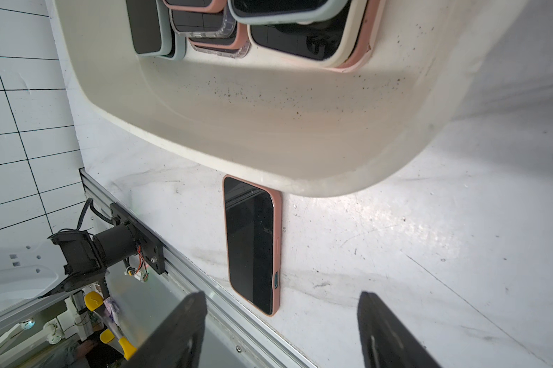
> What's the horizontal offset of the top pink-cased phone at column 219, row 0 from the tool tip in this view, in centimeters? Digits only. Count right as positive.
-4.7
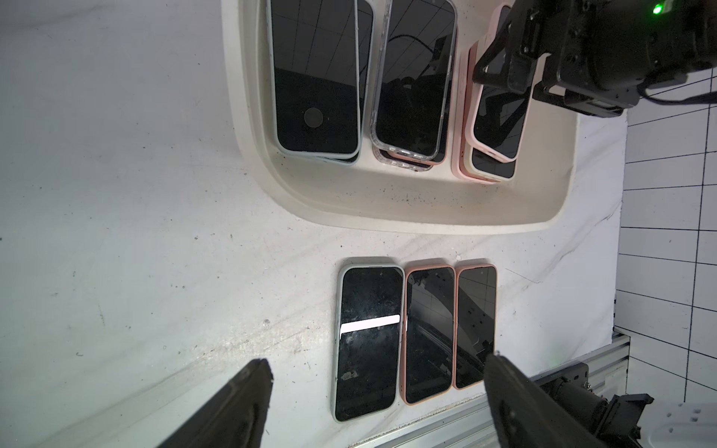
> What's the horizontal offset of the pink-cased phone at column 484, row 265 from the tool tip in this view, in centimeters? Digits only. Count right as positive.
+15.6
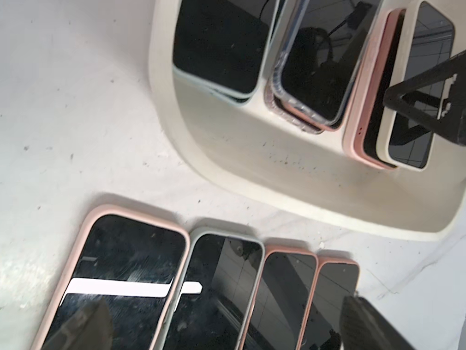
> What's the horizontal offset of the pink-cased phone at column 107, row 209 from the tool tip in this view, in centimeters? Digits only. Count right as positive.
-6.8
